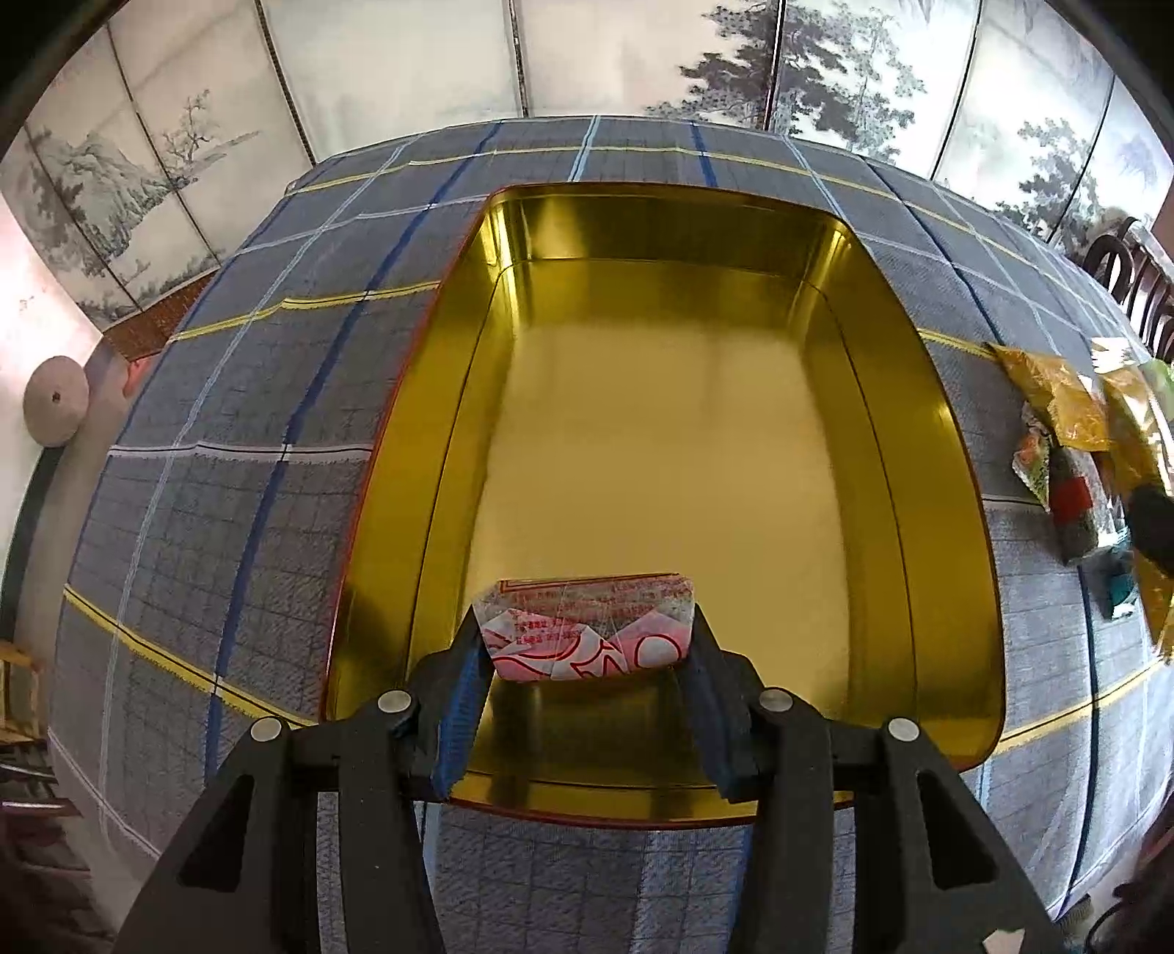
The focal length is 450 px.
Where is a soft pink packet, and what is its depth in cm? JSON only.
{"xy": [585, 627], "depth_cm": 9.8}
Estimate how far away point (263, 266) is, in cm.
26.0
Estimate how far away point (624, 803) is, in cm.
11.0
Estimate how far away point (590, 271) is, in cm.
21.1
